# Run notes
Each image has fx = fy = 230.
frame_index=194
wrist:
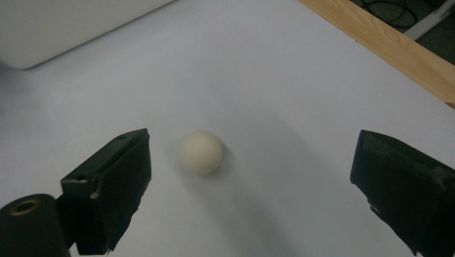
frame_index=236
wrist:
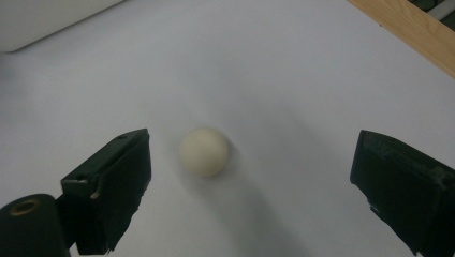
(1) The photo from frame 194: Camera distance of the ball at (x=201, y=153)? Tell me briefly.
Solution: The estimated depth of the ball at (x=201, y=153) from the camera is 19.9cm.
